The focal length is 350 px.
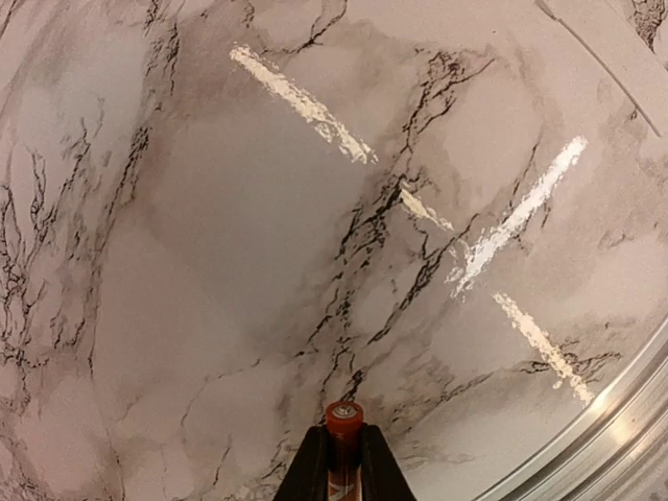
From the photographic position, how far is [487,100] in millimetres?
86

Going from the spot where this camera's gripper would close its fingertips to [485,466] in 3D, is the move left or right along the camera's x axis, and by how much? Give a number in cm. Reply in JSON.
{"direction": "right", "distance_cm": 5.3}

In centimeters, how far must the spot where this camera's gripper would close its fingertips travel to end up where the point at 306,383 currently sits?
2.2

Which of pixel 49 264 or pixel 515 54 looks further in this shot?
pixel 49 264

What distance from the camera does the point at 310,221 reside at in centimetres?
9.6

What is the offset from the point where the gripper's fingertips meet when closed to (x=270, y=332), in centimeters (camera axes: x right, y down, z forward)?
(-2.2, -3.1, 1.0)

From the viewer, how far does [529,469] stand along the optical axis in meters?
0.11

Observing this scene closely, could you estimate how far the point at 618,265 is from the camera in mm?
91

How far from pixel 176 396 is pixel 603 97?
17.6 centimetres

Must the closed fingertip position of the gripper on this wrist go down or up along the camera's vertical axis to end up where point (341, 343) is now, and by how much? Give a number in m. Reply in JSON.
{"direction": "up", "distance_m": 0.028}

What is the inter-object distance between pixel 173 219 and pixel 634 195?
14.7cm

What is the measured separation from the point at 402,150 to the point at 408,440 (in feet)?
0.30

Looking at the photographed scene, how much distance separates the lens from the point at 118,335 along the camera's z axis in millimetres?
109

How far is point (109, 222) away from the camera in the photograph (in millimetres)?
102

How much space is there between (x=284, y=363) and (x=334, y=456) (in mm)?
32

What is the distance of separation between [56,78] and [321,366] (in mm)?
146

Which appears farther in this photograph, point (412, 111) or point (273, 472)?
point (273, 472)

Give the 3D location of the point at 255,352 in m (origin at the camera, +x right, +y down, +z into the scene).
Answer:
(-0.026, 0.029, 0.105)

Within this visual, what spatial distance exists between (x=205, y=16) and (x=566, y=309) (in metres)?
0.15

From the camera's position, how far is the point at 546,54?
0.08m

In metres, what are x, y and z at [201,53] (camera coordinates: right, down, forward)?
(-0.042, -0.062, 0.089)

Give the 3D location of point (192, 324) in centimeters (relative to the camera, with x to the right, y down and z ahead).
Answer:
(-4.7, 2.1, 10.5)

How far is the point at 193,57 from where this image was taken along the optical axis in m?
0.09

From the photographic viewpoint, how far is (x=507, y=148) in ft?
0.29
